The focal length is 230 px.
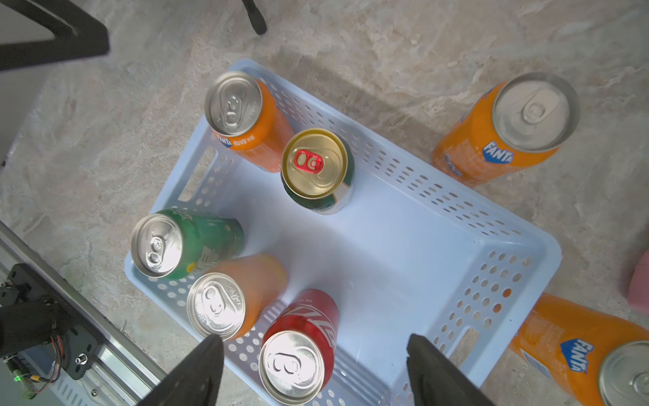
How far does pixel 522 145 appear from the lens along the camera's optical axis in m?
0.16

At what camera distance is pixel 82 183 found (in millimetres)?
377

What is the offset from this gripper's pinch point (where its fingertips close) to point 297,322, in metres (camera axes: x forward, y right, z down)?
(0.097, -0.016, 0.035)

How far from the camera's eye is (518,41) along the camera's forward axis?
272 mm

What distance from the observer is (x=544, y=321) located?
18.5 centimetres

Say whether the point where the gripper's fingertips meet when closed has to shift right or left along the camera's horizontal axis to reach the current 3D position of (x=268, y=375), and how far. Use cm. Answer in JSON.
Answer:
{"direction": "left", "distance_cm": 3.9}

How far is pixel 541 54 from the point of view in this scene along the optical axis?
0.877 ft

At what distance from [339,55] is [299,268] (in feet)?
0.90

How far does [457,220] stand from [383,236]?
8.2 cm

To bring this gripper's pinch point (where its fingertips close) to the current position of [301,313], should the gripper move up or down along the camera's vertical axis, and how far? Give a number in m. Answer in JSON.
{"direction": "down", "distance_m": 0.033}

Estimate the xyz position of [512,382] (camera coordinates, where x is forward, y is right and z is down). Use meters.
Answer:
(0.249, 0.217, 0.172)

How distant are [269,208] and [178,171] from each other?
0.11 metres

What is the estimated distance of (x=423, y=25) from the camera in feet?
0.96

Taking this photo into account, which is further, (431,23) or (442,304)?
(431,23)

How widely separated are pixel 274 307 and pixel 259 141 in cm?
20.2

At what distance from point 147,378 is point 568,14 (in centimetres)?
70.0

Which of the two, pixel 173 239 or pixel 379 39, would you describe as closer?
pixel 173 239

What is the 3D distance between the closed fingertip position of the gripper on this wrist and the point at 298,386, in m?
0.12

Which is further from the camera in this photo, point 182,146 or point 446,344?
point 182,146

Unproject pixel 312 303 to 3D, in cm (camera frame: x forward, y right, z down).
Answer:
(23.3, -0.3, 8.5)

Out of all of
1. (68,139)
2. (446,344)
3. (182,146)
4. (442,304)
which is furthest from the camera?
(68,139)

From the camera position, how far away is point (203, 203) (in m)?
0.30

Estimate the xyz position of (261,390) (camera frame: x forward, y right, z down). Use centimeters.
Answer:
(21.8, -5.1, 15.7)

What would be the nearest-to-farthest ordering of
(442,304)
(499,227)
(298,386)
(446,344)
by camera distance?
1. (298,386)
2. (499,227)
3. (446,344)
4. (442,304)

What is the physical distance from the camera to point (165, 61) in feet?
1.19

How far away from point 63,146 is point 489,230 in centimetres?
63.7

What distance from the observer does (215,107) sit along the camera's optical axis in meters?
0.21
